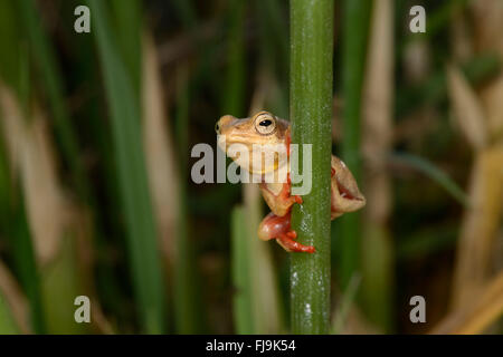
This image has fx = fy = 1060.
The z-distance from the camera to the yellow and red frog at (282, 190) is 139 millimetres.
